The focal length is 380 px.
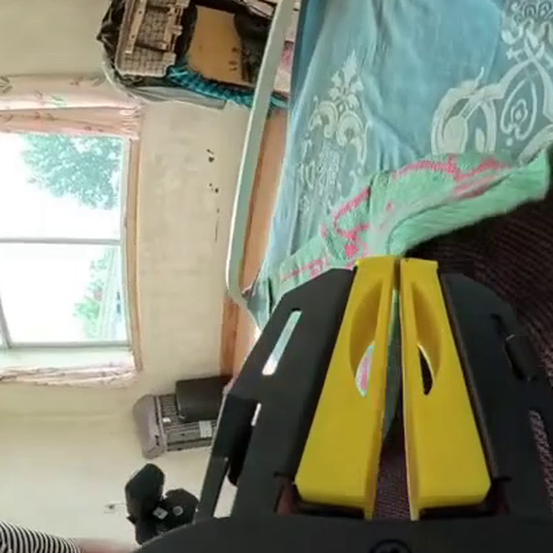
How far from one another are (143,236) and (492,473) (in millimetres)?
3428

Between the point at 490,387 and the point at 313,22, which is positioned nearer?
the point at 490,387

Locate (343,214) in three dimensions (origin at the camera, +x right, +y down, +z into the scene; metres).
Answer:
(0.094, -0.089, 0.531)

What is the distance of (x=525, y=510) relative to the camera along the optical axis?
4.6 cm

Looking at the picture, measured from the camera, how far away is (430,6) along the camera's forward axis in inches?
13.83

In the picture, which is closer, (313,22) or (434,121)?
(434,121)

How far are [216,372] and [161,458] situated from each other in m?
1.15

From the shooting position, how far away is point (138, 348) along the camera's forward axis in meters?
3.83

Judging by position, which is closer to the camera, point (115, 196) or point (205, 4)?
point (205, 4)

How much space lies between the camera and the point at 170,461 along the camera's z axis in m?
3.94

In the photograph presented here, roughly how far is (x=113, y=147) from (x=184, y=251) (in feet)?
3.48

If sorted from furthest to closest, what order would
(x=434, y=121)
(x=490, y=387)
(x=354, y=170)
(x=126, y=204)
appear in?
1. (x=126, y=204)
2. (x=354, y=170)
3. (x=434, y=121)
4. (x=490, y=387)

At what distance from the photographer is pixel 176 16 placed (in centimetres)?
165.4

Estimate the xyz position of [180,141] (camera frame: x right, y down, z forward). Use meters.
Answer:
(-0.784, -1.021, 2.851)

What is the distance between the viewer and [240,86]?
209.4cm

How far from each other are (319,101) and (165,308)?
3.29 m

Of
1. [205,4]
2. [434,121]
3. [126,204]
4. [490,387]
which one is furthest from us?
[126,204]

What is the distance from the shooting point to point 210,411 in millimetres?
3884

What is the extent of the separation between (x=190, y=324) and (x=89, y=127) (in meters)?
2.03

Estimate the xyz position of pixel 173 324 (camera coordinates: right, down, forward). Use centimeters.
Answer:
(-103.8, 46.6, 376.5)

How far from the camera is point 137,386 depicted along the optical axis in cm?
405.1

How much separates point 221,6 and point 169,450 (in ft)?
13.35

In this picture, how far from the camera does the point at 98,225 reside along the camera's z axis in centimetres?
326.1
